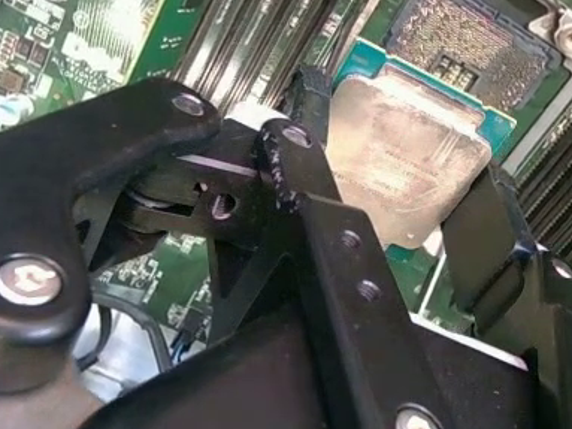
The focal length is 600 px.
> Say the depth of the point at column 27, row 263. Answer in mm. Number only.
65
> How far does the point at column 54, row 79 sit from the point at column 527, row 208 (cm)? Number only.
16.8
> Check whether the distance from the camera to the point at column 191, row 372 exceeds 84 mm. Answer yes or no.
no
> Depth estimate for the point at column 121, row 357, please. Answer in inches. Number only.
11.2
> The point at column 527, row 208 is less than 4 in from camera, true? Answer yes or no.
no
